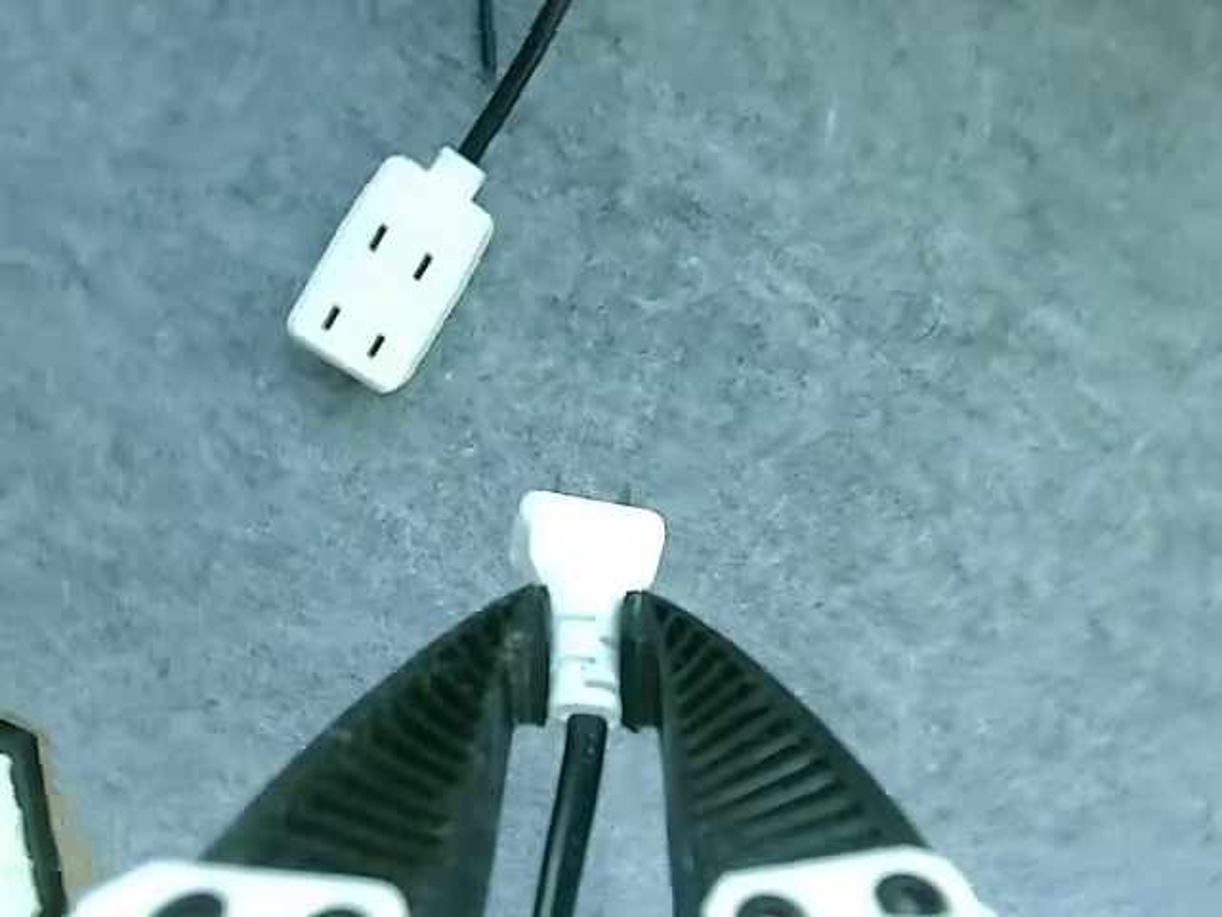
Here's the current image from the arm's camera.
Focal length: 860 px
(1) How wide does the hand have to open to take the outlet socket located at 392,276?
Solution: About 31 millimeters
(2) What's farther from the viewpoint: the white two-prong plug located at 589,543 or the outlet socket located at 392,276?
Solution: The outlet socket
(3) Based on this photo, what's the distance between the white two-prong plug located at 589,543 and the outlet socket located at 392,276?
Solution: About 102 millimeters
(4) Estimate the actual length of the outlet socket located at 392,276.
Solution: About 58 millimeters
